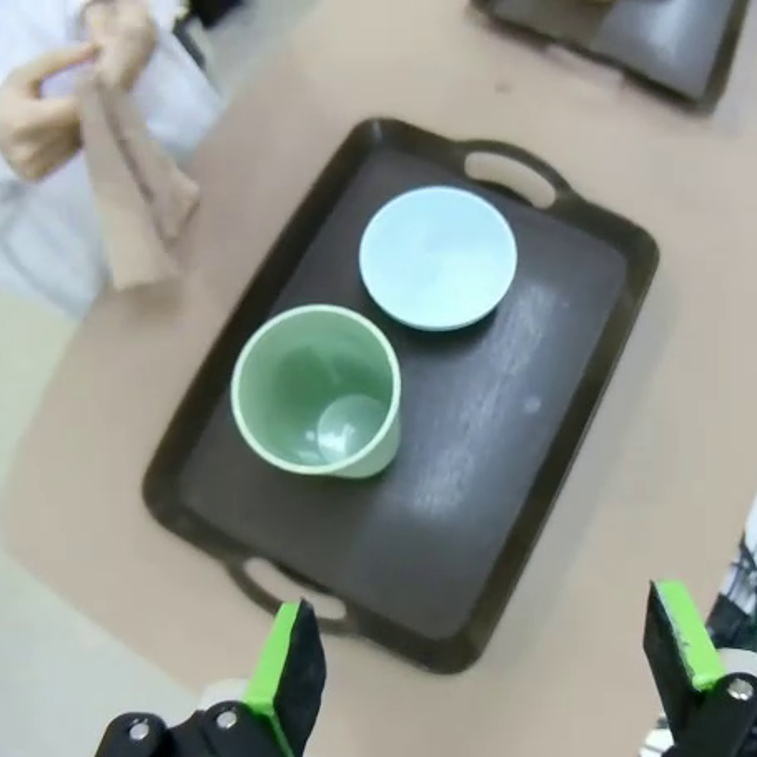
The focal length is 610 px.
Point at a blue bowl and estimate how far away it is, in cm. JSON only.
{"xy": [436, 257], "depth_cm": 43.3}
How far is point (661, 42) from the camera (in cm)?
54.7
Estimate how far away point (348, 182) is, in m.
0.502
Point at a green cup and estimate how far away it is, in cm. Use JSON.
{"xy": [318, 395], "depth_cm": 42.4}
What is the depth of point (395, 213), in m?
0.440
